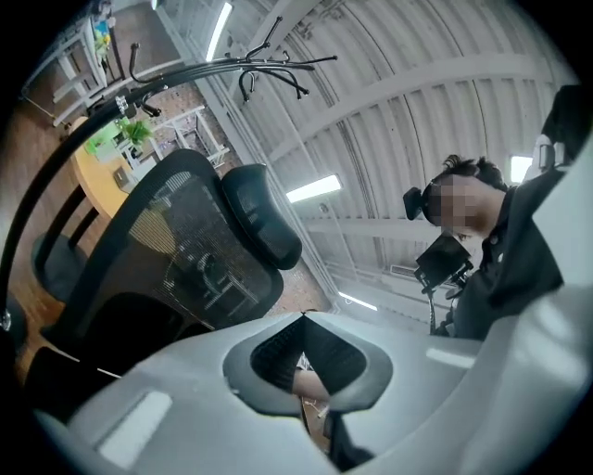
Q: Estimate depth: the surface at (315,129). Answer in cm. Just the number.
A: 155.3
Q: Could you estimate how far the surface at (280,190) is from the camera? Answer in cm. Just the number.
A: 279.1
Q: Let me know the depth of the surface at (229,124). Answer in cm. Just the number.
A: 225.9
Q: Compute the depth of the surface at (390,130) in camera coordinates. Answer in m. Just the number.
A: 1.176
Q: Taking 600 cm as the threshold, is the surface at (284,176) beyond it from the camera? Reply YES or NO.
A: NO
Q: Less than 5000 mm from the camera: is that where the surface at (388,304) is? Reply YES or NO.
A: YES
